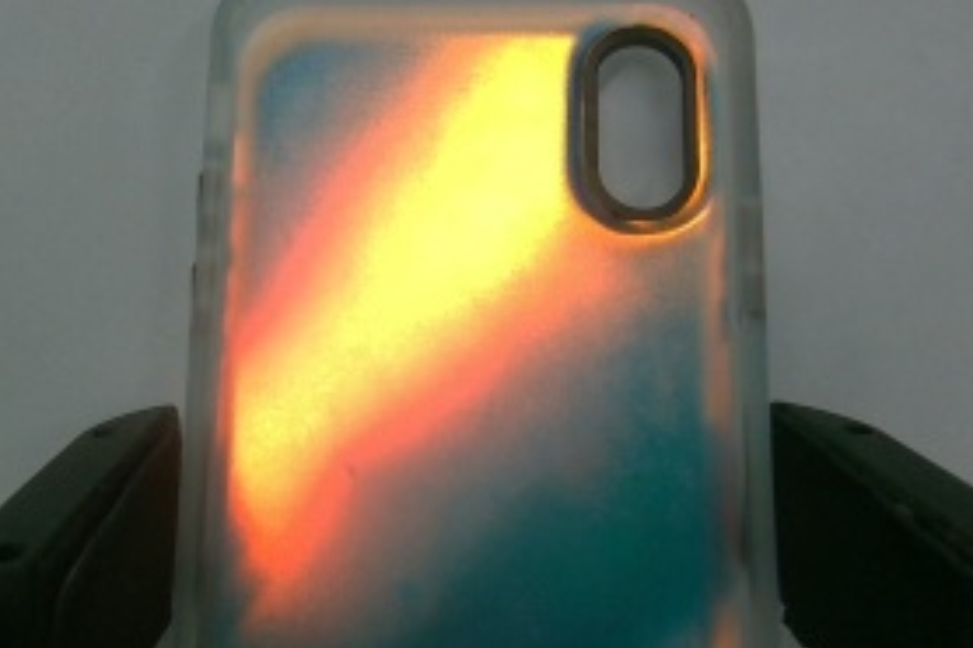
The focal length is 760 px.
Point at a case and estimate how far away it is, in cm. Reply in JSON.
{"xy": [477, 418], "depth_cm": 9.0}
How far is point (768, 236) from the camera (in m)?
0.112
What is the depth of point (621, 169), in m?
0.094
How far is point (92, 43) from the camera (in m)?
0.119
